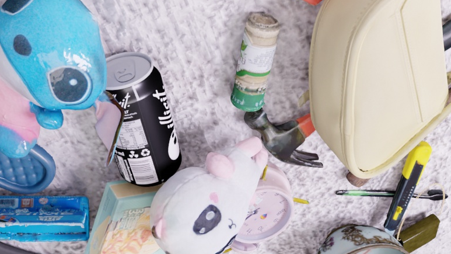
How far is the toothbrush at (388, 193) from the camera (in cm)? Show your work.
Edges: (337, 195), (447, 195)
Physical size across the line of sight ≈ 17.1 cm
Size in the image = 447 - 337 = 110 px
Focal length ≈ 540 px
Depth = focal length × physical size / size in the image = 540 × 17.1 / 110 = 83.9 cm
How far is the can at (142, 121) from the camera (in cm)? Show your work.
Edges: (133, 52), (151, 185)
Physical size across the line of sight ≈ 15.8 cm
Size in the image = √((151 - 133)² + (185 - 52)²) = 134 px
Depth = focal length × physical size / size in the image = 540 × 15.8 / 134 = 63.7 cm
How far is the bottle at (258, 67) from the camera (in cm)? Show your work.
Edges: (265, 13), (245, 111)
Physical size across the line of sight ≈ 11.6 cm
Size in the image = √((265 - 245)² + (111 - 13)²) = 100 px
Depth = focal length × physical size / size in the image = 540 × 11.6 / 100 = 62.6 cm
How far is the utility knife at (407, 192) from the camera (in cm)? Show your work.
Edges: (424, 141), (386, 232)
Physical size across the line of sight ≈ 15.0 cm
Size in the image = √((424 - 386)² + (232 - 141)²) = 99 px
Depth = focal length × physical size / size in the image = 540 × 15.0 / 99 = 81.8 cm
